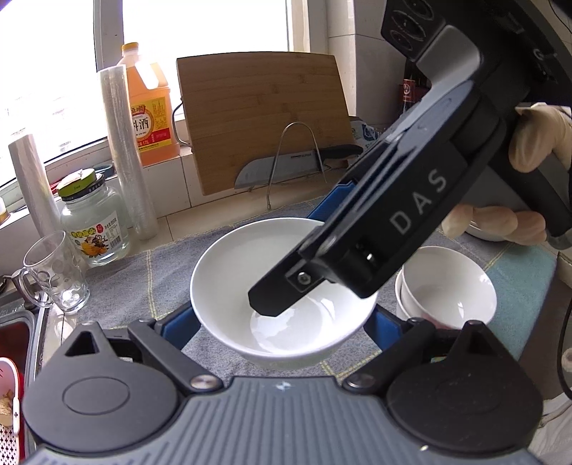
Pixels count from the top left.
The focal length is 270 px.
Operator: Camera-to-white bowl at (250, 272) range?
Robot: 7.4 inches
Operator: How far off is the orange bottle at (150, 118) from whoever took this picture?
Robot: 15.7 inches
Operator: Say whether pixel (290, 334) sits closer to the lens than the wooden cutting board at (261, 118) does.
Robot: yes
